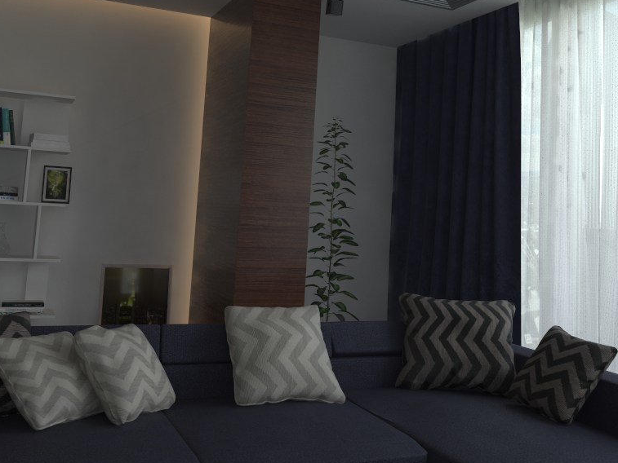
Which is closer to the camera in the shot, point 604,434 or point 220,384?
point 604,434

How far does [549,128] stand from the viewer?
432 centimetres

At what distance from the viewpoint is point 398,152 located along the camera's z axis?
5857 millimetres

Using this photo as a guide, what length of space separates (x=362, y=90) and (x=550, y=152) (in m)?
1.93

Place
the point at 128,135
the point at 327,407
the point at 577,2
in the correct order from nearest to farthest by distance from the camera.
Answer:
the point at 327,407
the point at 577,2
the point at 128,135

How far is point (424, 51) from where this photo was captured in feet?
18.1

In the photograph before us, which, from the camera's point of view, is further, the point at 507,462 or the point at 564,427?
the point at 564,427

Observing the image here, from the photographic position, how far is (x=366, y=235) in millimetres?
5876

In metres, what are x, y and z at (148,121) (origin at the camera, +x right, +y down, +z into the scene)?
(-1.18, -0.81, 5.27)

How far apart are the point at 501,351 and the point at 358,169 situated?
2.59m

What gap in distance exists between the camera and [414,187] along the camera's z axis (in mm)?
5578

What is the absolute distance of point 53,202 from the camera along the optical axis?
500 cm

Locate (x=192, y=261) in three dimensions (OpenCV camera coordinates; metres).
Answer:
(-0.86, 0.21, 5.45)

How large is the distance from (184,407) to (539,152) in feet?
8.69

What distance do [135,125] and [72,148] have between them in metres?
0.47

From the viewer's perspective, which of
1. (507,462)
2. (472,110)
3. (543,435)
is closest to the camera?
(507,462)

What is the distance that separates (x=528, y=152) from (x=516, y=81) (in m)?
0.46

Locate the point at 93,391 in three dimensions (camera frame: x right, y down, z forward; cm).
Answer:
(-81, 60, 286)

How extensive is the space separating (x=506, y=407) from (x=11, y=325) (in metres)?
2.10

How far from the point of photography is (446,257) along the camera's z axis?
17.2ft

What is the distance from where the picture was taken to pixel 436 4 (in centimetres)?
459

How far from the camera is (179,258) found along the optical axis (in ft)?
17.8

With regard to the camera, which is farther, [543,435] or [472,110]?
[472,110]
